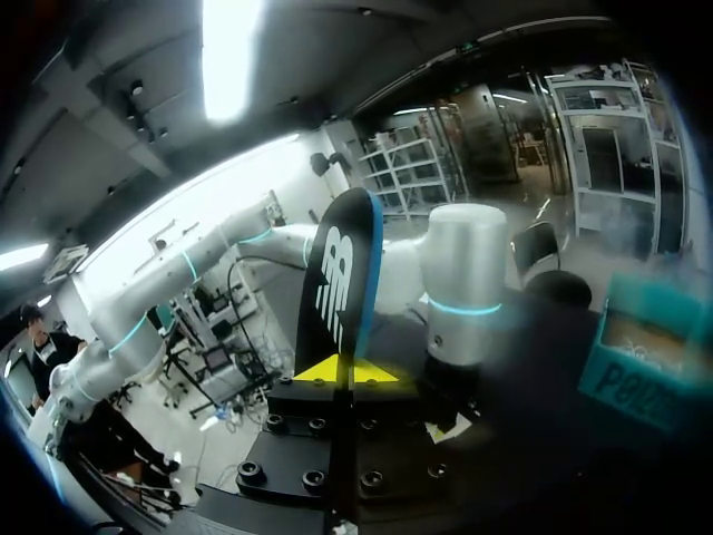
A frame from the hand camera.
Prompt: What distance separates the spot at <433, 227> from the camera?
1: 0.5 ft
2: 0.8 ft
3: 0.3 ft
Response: 2

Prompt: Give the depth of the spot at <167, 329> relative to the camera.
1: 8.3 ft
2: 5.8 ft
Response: 2

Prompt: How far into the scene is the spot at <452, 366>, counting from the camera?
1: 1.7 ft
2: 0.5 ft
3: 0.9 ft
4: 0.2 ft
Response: 3

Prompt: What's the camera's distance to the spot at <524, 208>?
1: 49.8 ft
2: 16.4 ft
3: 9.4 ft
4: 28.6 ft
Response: 3

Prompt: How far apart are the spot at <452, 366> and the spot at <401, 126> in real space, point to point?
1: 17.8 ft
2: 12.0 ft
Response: 1

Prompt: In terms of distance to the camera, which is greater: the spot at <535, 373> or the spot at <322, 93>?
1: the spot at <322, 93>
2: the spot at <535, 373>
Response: 1

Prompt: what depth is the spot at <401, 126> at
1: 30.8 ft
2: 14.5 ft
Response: 2

